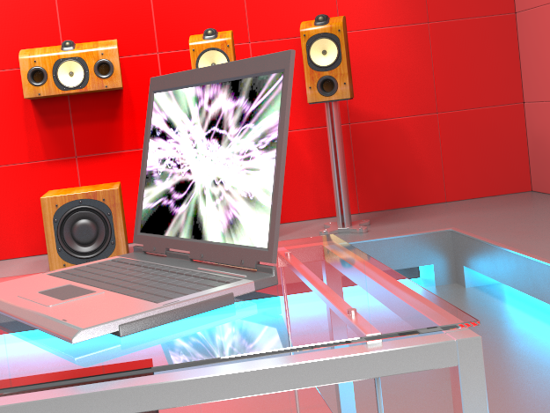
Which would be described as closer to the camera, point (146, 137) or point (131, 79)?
point (146, 137)

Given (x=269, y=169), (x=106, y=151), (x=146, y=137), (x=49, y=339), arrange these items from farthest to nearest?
1. (x=106, y=151)
2. (x=146, y=137)
3. (x=269, y=169)
4. (x=49, y=339)

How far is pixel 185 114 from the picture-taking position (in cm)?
112

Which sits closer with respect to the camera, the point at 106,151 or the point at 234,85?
the point at 234,85

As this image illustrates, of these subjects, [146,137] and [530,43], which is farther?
[530,43]

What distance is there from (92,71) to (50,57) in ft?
0.72

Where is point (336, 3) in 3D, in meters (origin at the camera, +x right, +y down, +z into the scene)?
(0.33, -1.11, 4.24)

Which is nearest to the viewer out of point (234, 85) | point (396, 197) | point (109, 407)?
point (109, 407)

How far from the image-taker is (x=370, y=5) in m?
4.27

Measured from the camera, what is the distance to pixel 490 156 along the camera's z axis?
4.48 meters

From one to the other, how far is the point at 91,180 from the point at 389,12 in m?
1.86

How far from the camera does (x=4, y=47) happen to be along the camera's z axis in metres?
3.95

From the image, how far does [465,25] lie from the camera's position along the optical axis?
4375mm

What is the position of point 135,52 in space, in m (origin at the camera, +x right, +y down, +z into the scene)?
(-0.74, -0.82, 4.08)

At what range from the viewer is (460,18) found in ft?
14.3

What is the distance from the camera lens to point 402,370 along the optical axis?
0.75m

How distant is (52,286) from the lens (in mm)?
998

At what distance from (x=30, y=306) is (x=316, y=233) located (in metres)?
3.03

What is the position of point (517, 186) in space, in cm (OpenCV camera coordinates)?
(136, -12, 453)

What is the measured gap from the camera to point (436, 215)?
4.07 m

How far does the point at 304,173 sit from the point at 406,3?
1.09 metres

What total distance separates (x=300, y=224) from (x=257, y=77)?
10.7 ft

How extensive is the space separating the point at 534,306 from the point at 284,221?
4.95 ft
